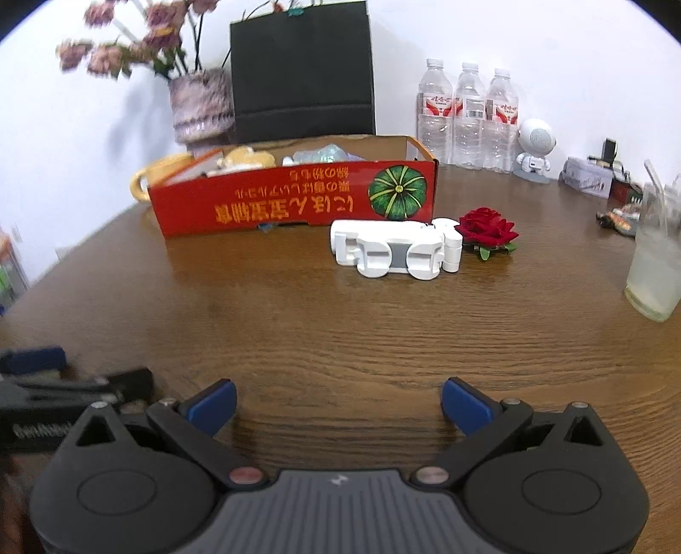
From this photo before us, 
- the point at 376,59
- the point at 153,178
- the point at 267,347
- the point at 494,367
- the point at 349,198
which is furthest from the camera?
the point at 376,59

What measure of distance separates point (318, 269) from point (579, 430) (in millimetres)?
221

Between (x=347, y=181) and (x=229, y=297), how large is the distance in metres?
0.16

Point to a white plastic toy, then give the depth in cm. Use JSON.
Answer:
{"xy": [393, 249], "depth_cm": 23.4}

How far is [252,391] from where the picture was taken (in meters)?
0.16

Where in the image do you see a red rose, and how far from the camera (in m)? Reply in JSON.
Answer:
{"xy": [487, 230], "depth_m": 0.251}

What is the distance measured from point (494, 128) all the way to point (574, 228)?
291mm

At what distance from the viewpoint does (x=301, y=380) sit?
0.548ft

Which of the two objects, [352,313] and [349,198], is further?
[349,198]

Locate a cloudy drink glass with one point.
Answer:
(655,260)

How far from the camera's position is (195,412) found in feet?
0.30

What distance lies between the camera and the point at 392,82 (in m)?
0.51

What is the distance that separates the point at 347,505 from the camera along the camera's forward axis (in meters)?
0.05

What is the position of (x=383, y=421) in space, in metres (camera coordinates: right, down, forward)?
(0.020, 0.055, 0.144)

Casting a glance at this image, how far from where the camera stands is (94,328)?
21.2 centimetres

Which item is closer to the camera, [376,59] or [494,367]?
[494,367]

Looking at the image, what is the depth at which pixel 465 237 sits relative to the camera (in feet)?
0.86

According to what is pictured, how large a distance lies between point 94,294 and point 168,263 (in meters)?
0.09

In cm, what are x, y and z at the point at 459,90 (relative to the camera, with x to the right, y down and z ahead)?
(22.3, -41.1, 47.2)

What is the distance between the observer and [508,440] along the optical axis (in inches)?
2.67
